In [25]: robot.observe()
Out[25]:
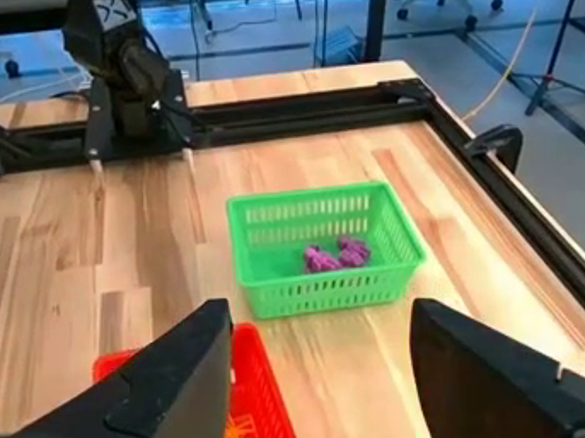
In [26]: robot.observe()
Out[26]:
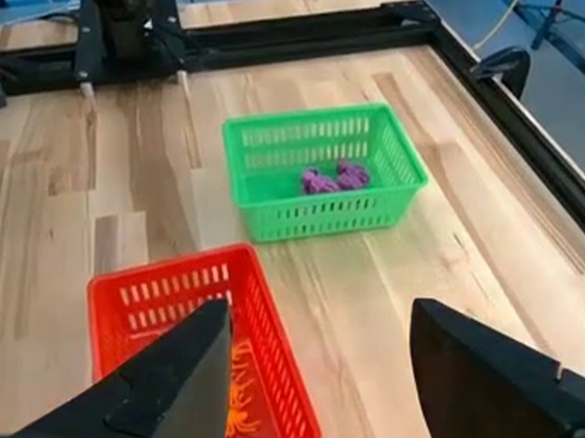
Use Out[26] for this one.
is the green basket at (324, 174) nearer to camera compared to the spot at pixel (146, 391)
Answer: no
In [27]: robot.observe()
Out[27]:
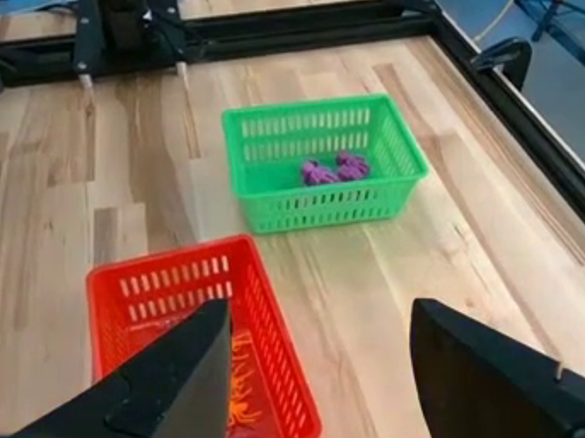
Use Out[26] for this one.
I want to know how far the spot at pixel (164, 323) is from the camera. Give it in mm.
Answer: Maybe 396 mm.
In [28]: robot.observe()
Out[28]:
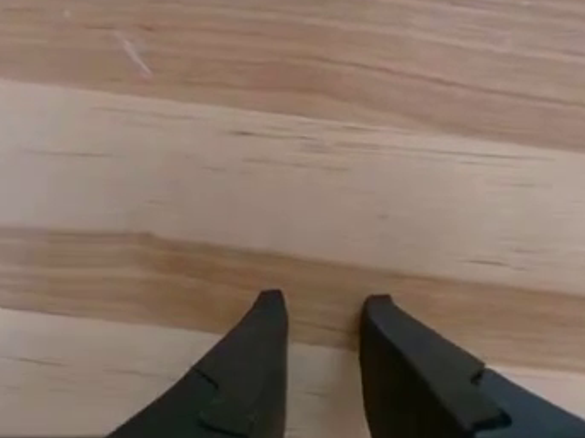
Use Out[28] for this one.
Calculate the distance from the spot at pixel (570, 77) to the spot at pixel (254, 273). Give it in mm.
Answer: 66 mm
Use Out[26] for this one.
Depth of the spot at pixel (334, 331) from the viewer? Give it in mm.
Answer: Approximately 403 mm.
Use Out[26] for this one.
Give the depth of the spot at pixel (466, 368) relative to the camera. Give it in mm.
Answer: Roughly 81 mm from the viewpoint.
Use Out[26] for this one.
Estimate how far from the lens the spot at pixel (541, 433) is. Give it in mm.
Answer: Roughly 63 mm.
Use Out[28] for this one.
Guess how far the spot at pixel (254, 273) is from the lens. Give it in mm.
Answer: Approximately 100 mm.
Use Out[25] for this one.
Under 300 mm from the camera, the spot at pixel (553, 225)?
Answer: no
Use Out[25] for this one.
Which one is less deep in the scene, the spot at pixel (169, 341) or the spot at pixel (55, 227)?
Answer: The spot at pixel (169, 341) is closer to the camera.
